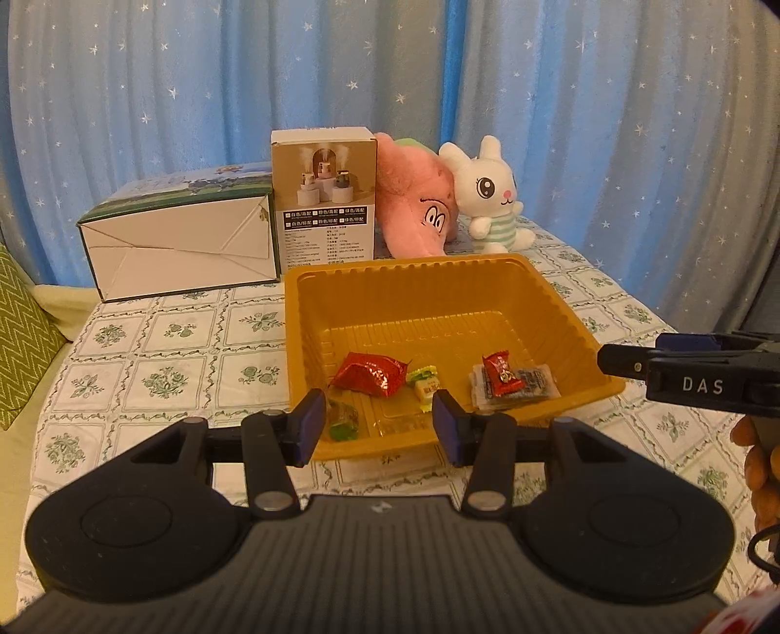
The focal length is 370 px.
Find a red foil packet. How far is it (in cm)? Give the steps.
Pixel: (371, 373)
Edge pixels: (340, 366), (405, 382)
Apparent span = sqrt((405 - 340)**2 + (382 - 366)**2) = 67 px
Real span ~ 6.0 cm
Distance = focal length * real span / apparent span = 370 * 6.0 / 67 = 33.1 cm
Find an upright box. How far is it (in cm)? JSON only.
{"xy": [324, 239], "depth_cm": 48.1}
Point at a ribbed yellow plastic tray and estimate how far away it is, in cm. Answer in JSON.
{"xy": [439, 288], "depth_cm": 39.8}
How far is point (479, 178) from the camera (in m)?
0.47
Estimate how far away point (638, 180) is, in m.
0.68
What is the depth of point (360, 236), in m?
0.49
